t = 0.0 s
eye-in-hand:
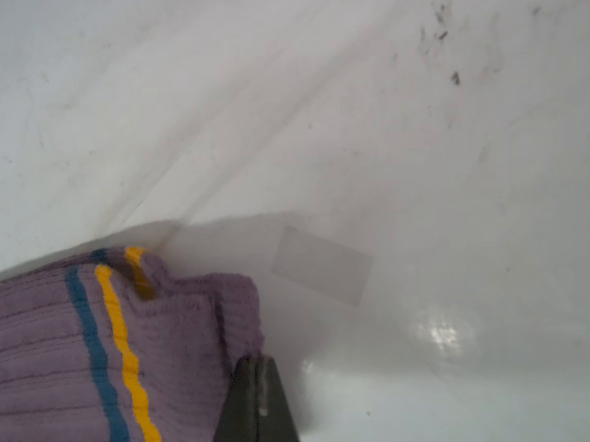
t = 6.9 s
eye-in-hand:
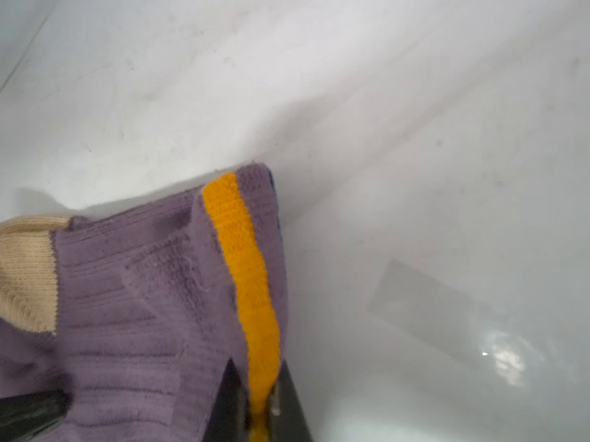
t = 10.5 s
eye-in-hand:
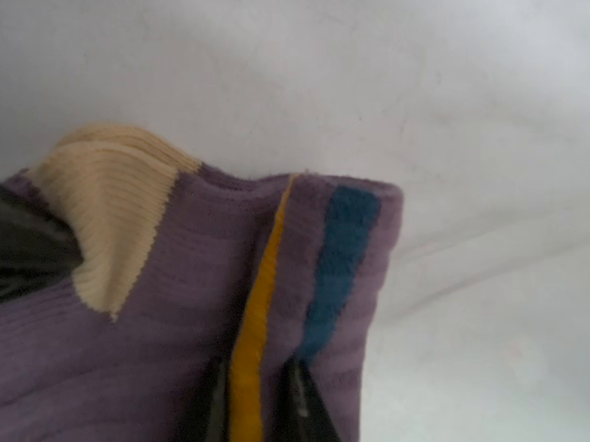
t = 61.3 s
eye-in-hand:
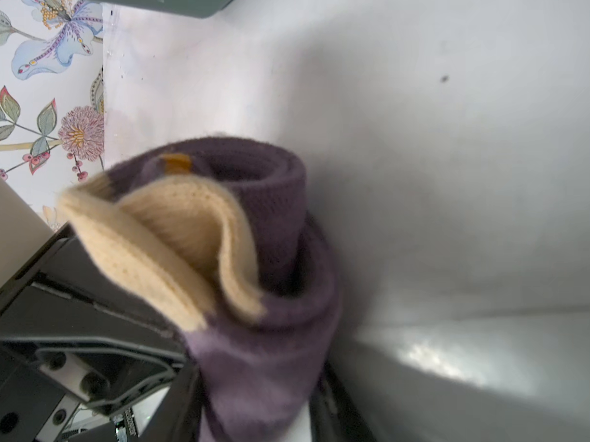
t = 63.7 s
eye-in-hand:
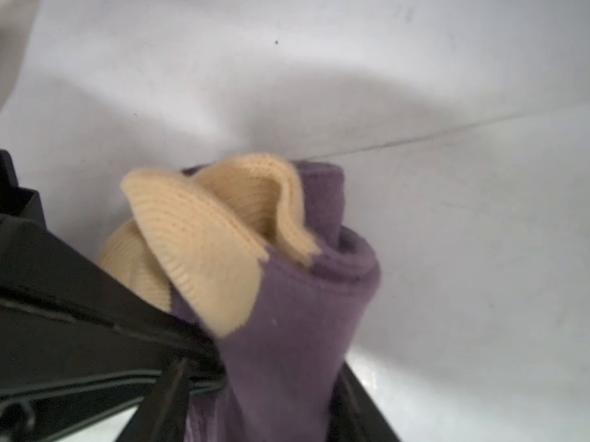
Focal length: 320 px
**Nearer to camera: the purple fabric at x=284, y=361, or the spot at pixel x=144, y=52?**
That would be the purple fabric at x=284, y=361.

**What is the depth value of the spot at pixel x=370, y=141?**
Close to 112mm.

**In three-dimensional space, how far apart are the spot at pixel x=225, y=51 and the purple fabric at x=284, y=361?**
Around 99mm, point to point.

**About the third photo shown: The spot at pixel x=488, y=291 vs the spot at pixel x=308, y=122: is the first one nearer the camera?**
no

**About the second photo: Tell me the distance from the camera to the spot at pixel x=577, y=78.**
Looks like 84mm.

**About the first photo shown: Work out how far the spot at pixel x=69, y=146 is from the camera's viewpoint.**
The spot at pixel x=69, y=146 sits about 118mm away.

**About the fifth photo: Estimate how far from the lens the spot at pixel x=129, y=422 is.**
The spot at pixel x=129, y=422 sits about 68mm away.

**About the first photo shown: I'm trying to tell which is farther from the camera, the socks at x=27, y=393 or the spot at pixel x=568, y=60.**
the socks at x=27, y=393

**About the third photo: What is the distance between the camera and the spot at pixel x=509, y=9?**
It's 138mm away.

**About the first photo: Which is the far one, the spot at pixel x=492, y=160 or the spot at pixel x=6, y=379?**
Probably the spot at pixel x=6, y=379.

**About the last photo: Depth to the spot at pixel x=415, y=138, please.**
Close to 110mm.

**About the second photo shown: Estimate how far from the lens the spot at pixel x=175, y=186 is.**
The camera is 114mm from the spot at pixel x=175, y=186.

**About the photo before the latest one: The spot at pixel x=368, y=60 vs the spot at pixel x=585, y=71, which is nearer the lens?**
the spot at pixel x=585, y=71

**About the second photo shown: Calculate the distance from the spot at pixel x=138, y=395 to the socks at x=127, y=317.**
Close to 28mm.

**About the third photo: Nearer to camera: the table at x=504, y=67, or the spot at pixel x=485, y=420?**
Looks like the table at x=504, y=67.

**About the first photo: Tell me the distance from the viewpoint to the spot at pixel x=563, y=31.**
Roughly 99mm from the viewpoint.

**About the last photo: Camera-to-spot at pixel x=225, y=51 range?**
I'd say 113mm.

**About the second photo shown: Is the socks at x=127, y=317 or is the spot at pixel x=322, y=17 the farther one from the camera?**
Looks like the socks at x=127, y=317.

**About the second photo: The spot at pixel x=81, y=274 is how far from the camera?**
I'd say 123mm.

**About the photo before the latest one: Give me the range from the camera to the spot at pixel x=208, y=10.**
Approximately 120mm.

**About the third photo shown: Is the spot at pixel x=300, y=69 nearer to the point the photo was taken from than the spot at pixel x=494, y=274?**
yes

